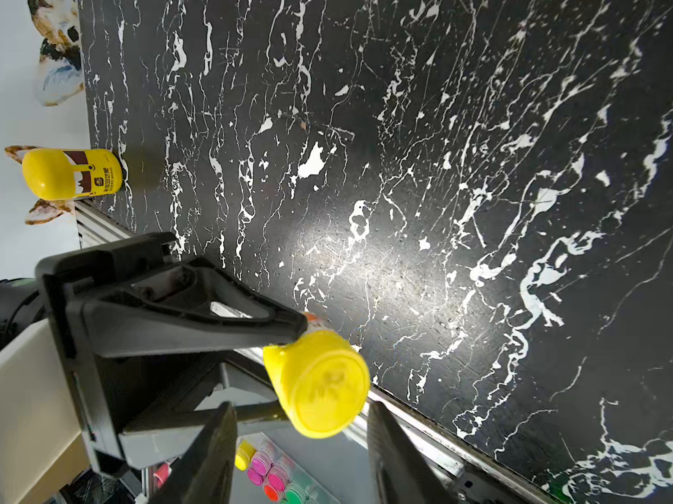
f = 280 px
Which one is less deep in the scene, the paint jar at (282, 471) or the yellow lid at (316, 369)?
yellow lid
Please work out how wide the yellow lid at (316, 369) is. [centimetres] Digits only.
3.2
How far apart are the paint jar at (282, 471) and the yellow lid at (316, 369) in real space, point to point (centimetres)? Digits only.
49.0
